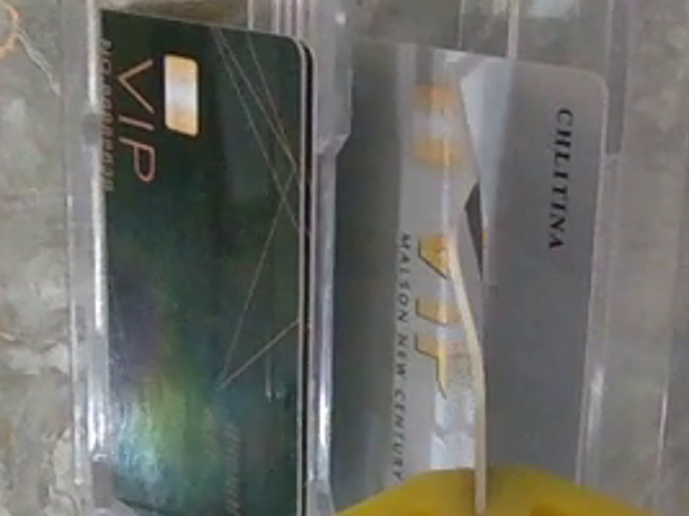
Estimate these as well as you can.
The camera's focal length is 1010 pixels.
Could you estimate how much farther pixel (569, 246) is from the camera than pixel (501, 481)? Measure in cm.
roughly 3.2cm
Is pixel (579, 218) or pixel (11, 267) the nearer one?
pixel (579, 218)
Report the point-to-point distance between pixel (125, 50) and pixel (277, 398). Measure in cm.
roughly 5.7cm
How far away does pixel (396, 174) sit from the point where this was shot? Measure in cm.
roughly 13.8cm
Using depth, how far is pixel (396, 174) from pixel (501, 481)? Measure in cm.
roughly 5.9cm
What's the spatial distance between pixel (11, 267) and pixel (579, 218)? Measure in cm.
roughly 11.1cm
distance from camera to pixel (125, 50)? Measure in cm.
roughly 15.5cm
